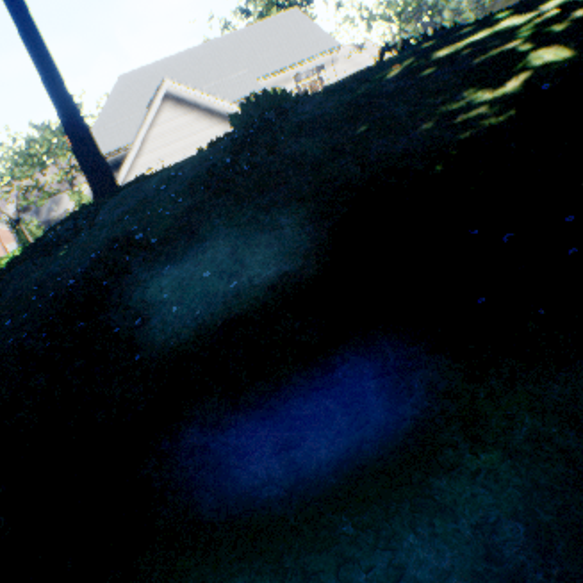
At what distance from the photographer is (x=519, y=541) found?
270 centimetres

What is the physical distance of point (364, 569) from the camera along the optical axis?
9.12ft

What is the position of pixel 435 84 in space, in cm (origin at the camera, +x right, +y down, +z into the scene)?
(167, -241, 707)

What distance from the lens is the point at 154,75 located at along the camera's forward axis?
44.5m

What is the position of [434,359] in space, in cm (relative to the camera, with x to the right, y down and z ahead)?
(93, 45, 380)

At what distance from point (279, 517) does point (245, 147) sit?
21.9 feet

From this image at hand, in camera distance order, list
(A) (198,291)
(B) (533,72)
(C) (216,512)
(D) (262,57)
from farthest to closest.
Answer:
(D) (262,57) > (B) (533,72) > (A) (198,291) > (C) (216,512)

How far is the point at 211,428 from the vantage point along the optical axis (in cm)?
412

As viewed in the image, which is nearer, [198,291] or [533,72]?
[198,291]

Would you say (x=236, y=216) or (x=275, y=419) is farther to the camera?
(x=236, y=216)

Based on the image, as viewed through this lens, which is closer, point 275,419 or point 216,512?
point 216,512

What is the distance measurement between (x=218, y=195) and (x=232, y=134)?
315 centimetres

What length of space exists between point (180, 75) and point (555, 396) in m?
45.3

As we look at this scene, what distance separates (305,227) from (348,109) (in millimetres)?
2741

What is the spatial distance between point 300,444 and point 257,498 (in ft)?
1.43

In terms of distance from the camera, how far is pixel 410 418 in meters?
3.44

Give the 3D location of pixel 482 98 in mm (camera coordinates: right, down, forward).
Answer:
(1969, -1986, 6293)

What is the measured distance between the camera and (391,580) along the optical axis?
8.98ft

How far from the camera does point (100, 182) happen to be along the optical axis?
50.9 ft

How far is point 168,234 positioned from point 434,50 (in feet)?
14.2

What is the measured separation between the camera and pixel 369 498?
10.1 ft

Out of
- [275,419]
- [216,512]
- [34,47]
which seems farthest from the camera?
[34,47]

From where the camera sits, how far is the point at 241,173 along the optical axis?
7845mm
